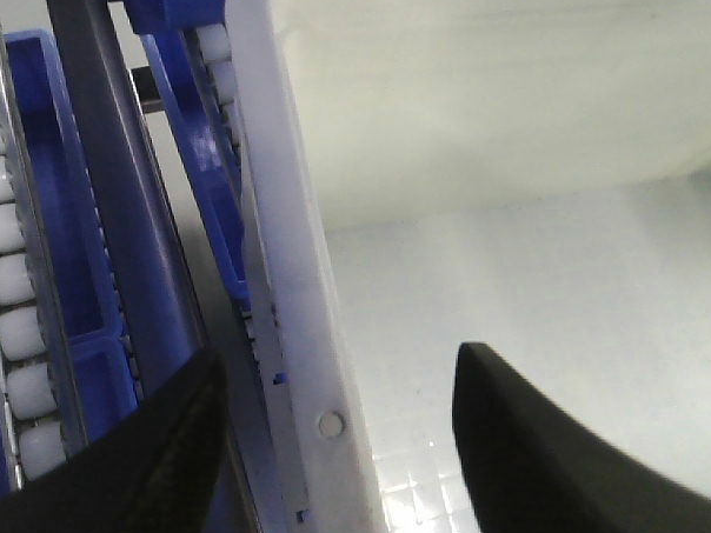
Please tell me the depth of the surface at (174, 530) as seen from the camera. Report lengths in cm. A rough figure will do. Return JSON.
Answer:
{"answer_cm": 8}
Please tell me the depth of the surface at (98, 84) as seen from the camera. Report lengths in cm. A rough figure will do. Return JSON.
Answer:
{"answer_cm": 39}
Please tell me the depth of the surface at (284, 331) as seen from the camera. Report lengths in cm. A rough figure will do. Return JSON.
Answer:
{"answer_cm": 15}
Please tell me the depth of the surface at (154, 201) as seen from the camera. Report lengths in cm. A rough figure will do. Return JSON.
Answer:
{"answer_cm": 37}
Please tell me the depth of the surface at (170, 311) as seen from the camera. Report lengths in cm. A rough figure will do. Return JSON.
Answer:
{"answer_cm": 34}
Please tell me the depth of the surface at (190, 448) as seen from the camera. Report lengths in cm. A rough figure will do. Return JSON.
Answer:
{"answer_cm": 9}
